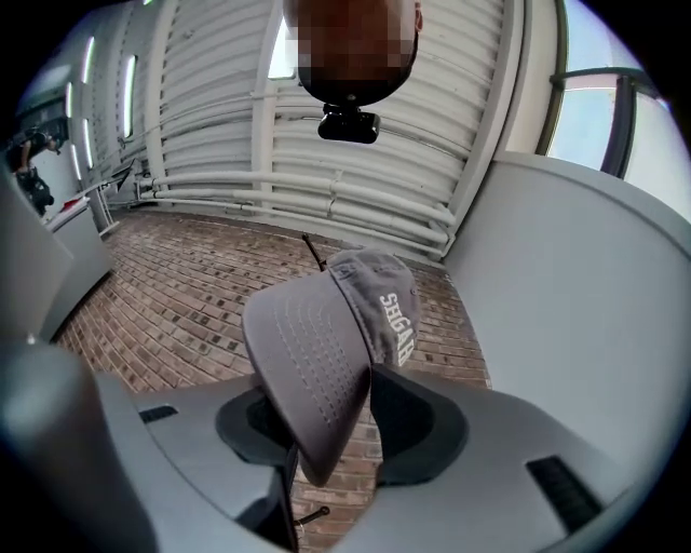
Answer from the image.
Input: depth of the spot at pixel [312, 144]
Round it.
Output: Around 1.3 m.
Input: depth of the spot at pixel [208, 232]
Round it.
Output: Around 1.2 m.
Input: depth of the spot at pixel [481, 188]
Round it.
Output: Around 1.1 m.
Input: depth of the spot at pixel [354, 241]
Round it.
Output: Around 1.5 m.
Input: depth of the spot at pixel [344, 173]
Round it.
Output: Around 1.4 m.
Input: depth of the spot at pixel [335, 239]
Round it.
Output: Around 1.5 m.
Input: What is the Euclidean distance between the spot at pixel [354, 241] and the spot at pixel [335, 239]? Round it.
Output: Around 0.2 m.
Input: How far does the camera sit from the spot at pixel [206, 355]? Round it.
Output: Around 0.5 m.
